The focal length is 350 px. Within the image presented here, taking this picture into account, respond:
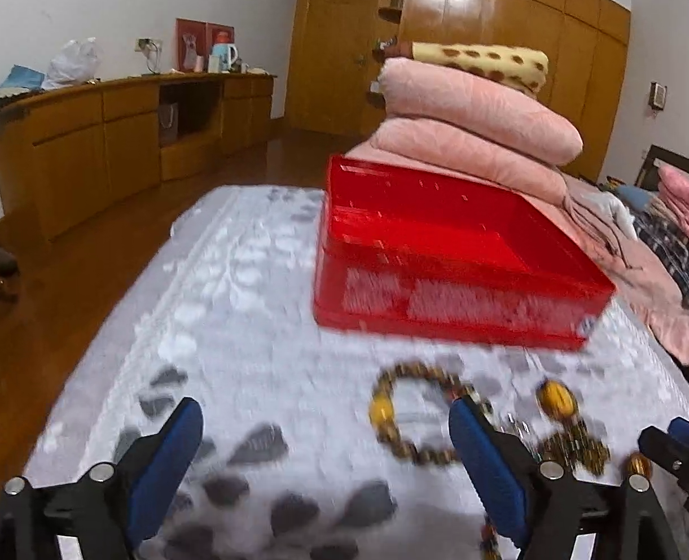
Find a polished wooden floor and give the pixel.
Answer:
(14, 338)

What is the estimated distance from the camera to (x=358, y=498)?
136 mm

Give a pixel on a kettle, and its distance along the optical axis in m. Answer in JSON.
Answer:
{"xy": [224, 48], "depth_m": 1.849}

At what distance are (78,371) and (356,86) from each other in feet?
12.786

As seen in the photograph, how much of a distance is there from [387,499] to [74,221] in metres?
1.595

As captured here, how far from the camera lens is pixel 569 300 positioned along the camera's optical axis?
0.223m

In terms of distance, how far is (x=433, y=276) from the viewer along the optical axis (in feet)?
0.691

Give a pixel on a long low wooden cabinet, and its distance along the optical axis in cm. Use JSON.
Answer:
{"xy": [123, 140], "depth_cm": 128.2}

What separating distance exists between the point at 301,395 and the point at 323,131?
12.960 ft

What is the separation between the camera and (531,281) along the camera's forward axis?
0.214 metres

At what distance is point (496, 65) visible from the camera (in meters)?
0.832

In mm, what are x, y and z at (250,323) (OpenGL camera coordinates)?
(-63, -29, -225)

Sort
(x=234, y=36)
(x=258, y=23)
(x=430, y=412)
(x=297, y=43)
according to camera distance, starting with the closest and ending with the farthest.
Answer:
(x=430, y=412) < (x=234, y=36) < (x=258, y=23) < (x=297, y=43)

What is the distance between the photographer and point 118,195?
1.364m

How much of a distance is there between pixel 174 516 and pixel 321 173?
228.7 cm

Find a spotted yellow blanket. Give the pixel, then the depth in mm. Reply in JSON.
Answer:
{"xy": [485, 64], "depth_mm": 840}

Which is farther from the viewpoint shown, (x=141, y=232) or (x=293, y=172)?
(x=293, y=172)

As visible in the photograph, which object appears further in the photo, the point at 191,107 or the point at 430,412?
the point at 191,107

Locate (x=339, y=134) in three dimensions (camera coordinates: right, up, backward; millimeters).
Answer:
(-42, 1644, -3667)

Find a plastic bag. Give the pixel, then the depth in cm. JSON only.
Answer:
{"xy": [71, 70], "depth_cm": 90.7}

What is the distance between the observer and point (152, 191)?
5.269 feet

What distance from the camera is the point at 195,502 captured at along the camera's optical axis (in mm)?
118
